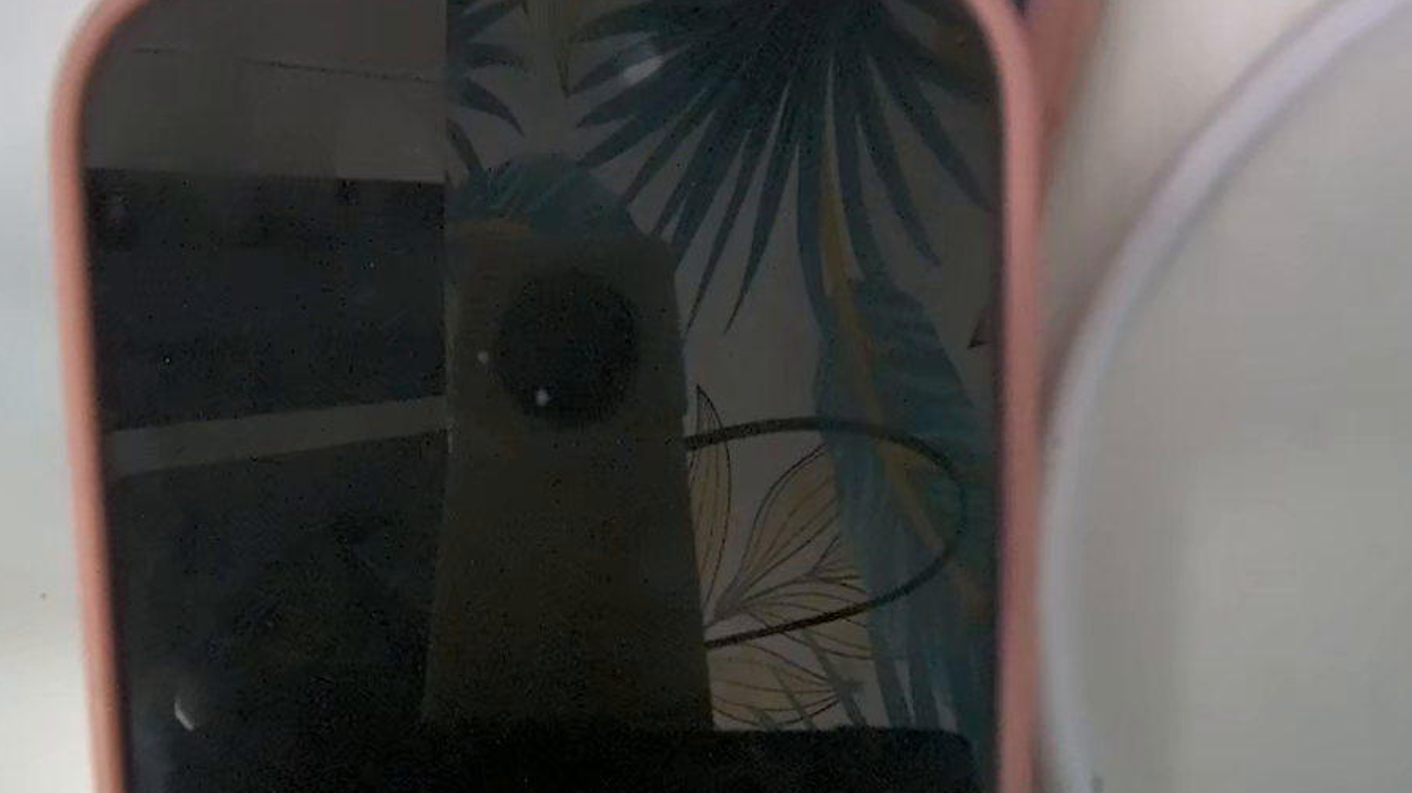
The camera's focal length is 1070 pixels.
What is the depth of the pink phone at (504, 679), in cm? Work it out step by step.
Physical size ≈ 7.2 cm
Endpoints: (102, 679), (1029, 679)
Size in pixels = 1029 - 102 = 927 px
Depth = focal length × physical size / size in pixels = 1070 × 7.2 / 927 = 8.3 cm
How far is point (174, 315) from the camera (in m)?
0.080
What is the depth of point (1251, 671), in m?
0.087
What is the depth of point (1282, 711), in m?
0.086
